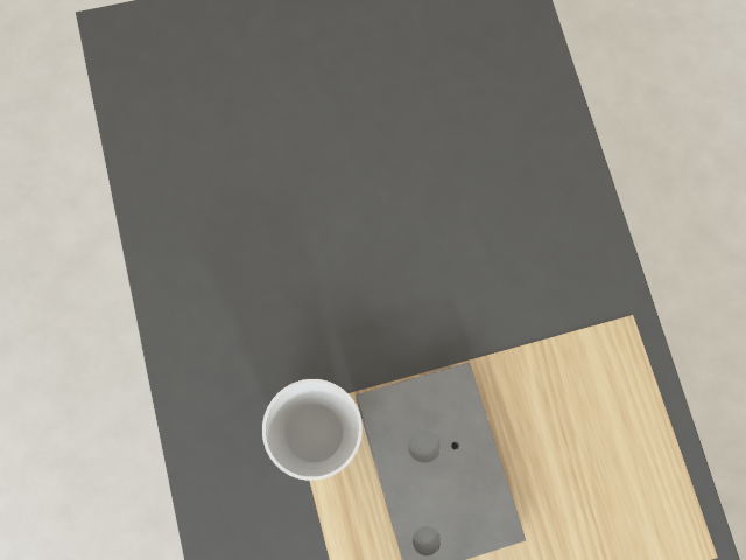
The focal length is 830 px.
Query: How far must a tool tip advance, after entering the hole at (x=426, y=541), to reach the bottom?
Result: approx. 0.6 centimeters
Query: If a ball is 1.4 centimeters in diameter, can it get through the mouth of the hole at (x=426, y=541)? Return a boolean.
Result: true
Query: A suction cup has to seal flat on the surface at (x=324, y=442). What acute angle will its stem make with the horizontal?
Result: approx. 90 degrees
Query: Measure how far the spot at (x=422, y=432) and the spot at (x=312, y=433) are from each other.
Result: approx. 11.0 centimeters
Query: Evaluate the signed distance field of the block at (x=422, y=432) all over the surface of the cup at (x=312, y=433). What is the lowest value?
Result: approx. 1.3 centimeters
